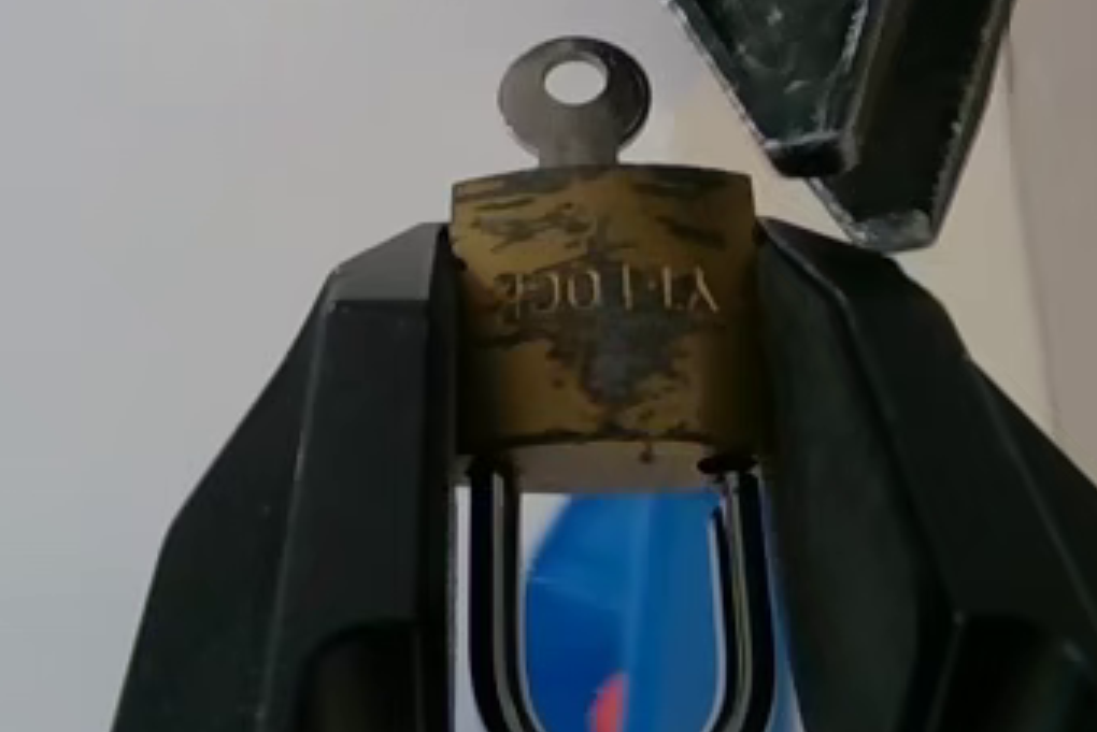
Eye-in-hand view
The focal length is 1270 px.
Give me the longest visible dimension of the brass padlock at x=611, y=375. I need it in inches. Just the number.

1.3

To pick up the brass padlock at x=611, y=375, how wide is it across (inches)? Just the number.

0.8

How far does the brass padlock at x=611, y=375 lie from the point of view of this shot (inches)? Just the number.

3.5

